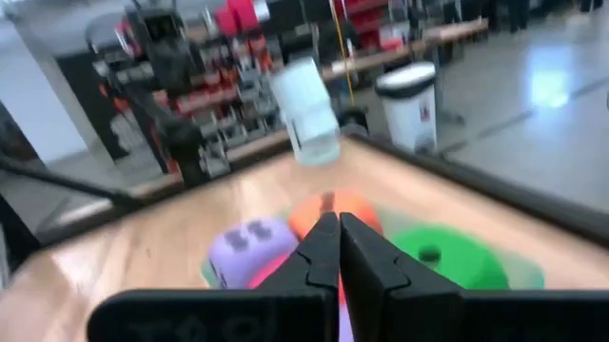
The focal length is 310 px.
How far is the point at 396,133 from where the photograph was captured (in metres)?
2.389

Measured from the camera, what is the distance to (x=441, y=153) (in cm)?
228.0

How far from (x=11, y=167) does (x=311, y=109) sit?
1.943 ft

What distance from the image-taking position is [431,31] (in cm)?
267.1

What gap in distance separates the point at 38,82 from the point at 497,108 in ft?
17.521

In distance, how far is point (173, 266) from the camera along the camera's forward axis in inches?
17.96

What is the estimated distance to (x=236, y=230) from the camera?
328 mm

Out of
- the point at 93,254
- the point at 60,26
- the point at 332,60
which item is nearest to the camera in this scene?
the point at 93,254

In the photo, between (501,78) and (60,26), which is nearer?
(501,78)

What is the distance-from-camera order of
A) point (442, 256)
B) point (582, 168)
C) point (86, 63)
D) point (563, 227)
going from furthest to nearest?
1. point (86, 63)
2. point (582, 168)
3. point (563, 227)
4. point (442, 256)

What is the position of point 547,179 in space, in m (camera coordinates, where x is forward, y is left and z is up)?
(1.689, -1.343, -0.029)

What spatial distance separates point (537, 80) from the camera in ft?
9.812

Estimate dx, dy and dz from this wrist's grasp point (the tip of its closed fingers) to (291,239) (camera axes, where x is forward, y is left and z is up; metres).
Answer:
(0.189, 0.025, -0.046)

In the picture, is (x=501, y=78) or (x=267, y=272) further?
(x=501, y=78)

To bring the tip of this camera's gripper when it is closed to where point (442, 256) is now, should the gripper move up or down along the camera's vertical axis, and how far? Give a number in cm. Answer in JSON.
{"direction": "down", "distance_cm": 4.3}

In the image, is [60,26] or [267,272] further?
[60,26]

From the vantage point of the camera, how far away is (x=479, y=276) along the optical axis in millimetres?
203

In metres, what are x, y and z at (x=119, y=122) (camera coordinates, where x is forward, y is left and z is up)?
(2.419, 1.486, 0.412)

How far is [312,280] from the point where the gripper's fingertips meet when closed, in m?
0.050

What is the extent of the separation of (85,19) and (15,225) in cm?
461.0

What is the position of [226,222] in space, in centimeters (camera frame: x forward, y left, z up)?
(53.2, 13.8, -8.5)

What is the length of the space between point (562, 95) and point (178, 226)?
10.443 feet

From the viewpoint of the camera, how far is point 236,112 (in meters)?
2.293

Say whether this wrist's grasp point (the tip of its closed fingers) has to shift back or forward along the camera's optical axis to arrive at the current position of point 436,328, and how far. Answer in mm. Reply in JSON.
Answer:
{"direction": "back", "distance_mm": 69}

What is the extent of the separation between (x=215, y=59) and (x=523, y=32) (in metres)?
5.884

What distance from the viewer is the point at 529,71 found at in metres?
3.264

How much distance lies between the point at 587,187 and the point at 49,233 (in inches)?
85.69
